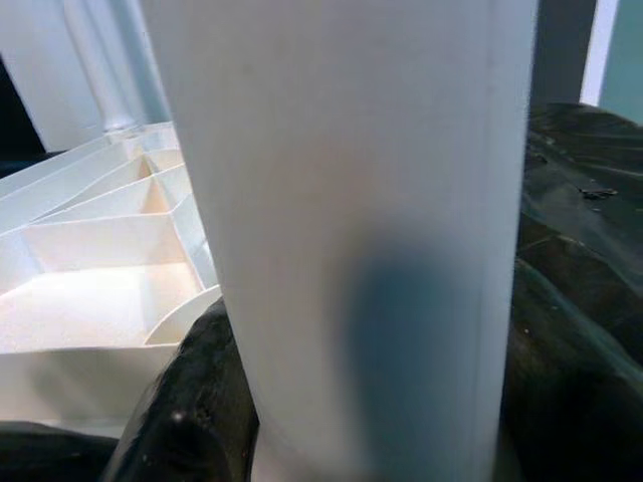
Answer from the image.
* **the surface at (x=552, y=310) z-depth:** 2.4 inches
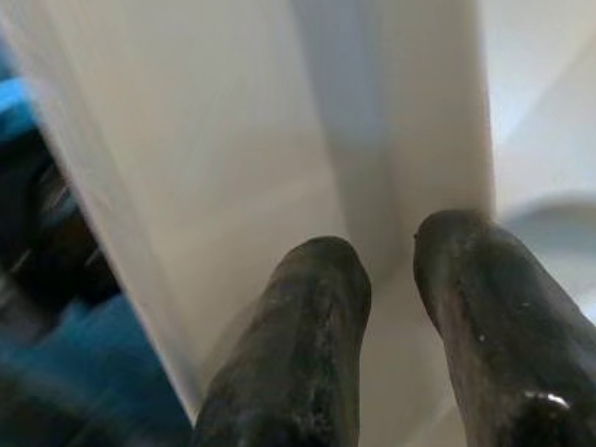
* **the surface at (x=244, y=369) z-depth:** 2.6 inches
